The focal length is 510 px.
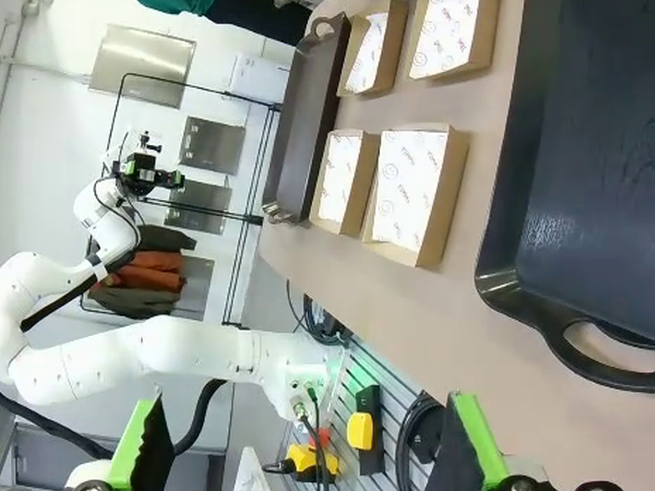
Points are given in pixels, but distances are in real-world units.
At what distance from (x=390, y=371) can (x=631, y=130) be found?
0.602 metres

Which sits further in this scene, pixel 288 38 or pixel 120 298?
pixel 120 298

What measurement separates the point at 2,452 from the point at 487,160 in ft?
15.353

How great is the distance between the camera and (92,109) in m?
3.857

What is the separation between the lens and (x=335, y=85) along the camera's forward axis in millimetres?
837

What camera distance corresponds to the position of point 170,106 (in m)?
4.077

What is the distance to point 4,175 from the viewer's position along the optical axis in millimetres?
3688

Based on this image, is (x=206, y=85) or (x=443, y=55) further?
(x=206, y=85)

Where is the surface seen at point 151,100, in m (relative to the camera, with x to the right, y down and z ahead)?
(-1.460, -1.229, 4.018)

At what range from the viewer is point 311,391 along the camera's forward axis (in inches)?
39.24

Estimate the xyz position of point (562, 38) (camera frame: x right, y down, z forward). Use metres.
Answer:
(0.198, -0.173, 0.375)

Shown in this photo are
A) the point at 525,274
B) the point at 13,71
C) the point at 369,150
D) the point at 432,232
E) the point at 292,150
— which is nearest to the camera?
the point at 525,274

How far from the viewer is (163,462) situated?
0.385ft

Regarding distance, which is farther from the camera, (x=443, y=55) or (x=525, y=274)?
(x=443, y=55)

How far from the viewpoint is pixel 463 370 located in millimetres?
444

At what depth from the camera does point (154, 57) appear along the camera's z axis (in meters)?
3.949

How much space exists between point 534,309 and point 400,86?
1.310 ft

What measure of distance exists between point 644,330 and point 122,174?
967 mm

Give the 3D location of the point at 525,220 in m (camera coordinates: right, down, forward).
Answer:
(0.161, -0.021, 0.394)

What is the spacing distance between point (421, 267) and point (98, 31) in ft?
13.863

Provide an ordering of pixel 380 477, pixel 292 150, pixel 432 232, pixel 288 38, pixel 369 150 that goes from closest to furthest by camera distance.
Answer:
pixel 432 232, pixel 369 150, pixel 380 477, pixel 292 150, pixel 288 38

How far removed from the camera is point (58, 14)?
3631 mm

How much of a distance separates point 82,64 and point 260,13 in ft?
6.542
